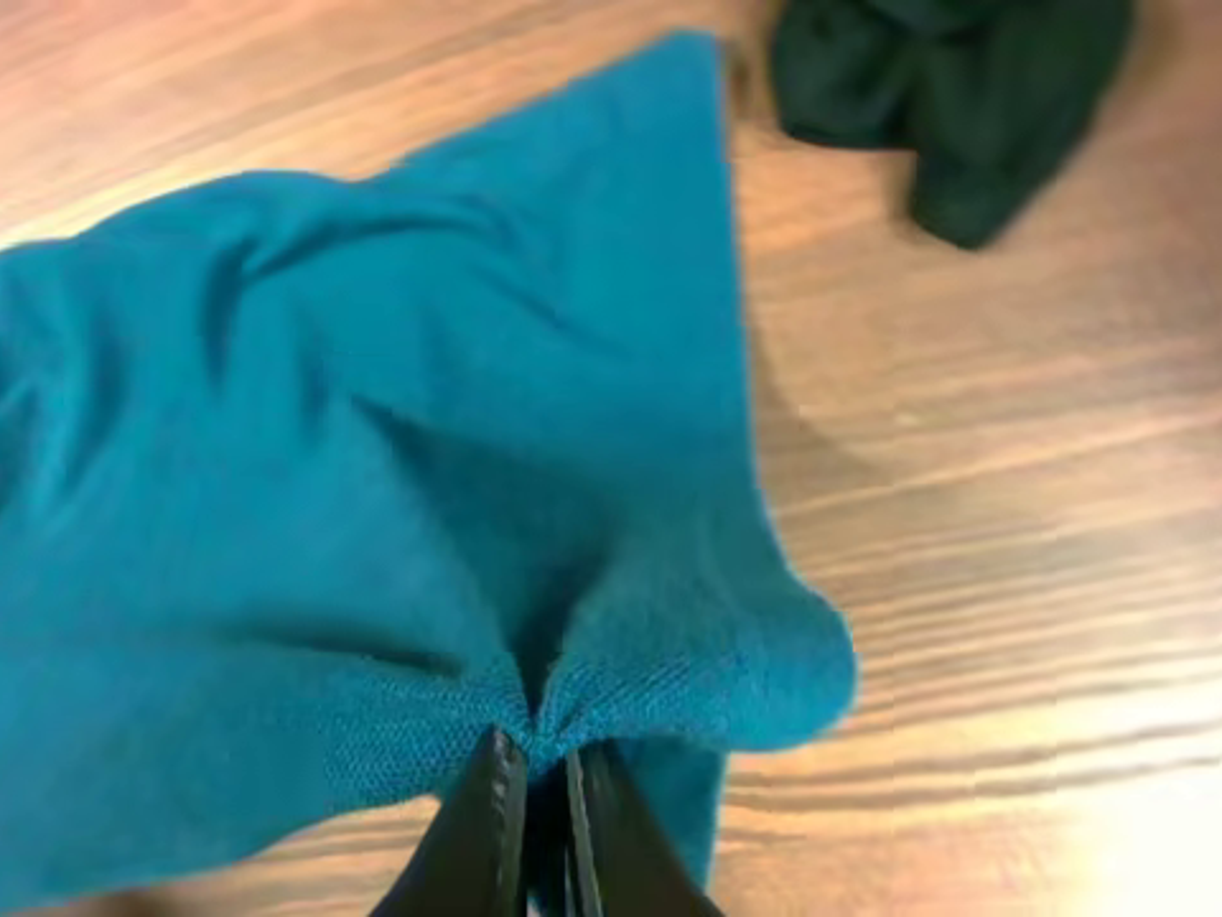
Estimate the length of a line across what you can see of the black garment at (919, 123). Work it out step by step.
True size ≈ 12.6 cm
Edges: (782, 123), (1090, 123)
Size in pixels = 1090 - 782 = 308 px
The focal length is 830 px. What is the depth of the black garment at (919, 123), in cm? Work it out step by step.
Depth = focal length * true size / size in pixels = 830 * 12.6 / 308 = 34.0 cm
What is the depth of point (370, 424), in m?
0.419
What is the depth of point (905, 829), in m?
0.359
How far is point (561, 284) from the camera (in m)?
0.408
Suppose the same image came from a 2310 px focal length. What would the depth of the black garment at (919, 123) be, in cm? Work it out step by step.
Depth = focal length * true size / size in pixels = 2310 * 12.6 / 308 = 94.5 cm
